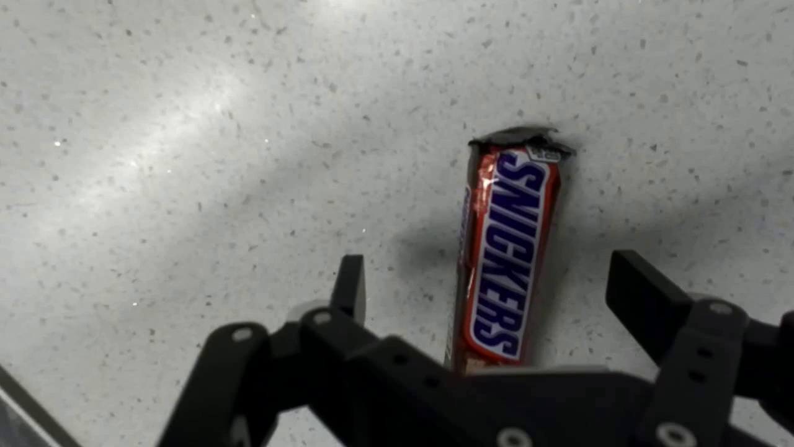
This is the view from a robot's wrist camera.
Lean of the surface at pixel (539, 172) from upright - 78 deg
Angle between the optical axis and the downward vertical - 16 deg
